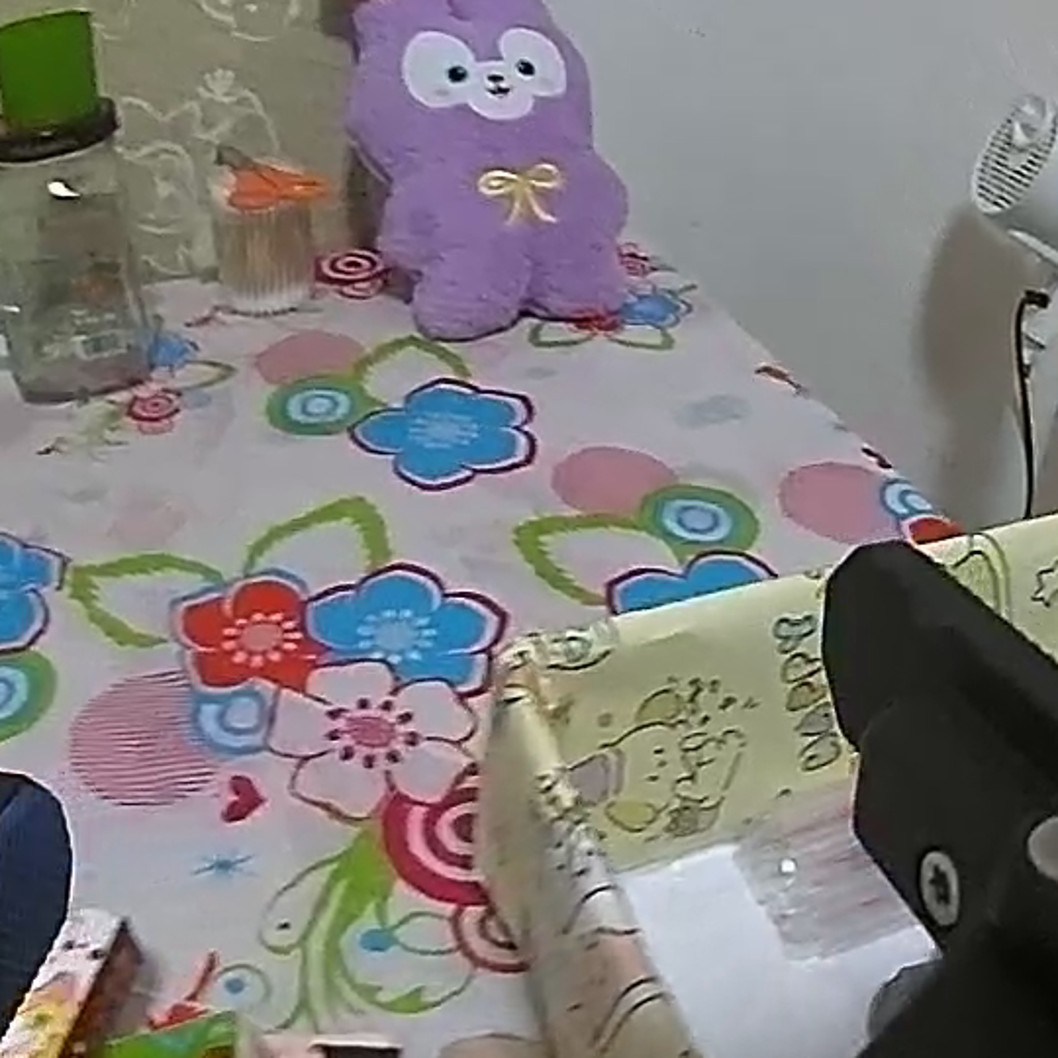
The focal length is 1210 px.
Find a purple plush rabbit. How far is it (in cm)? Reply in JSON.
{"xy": [486, 144], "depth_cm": 61.7}
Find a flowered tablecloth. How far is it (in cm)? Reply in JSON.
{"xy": [142, 488], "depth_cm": 51.2}
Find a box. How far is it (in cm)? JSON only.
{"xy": [592, 898], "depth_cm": 21.4}
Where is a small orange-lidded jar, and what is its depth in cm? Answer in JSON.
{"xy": [269, 240], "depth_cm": 64.4}
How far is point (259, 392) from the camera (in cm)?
58.5
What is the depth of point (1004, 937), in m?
0.058
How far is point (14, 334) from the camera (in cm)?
55.2
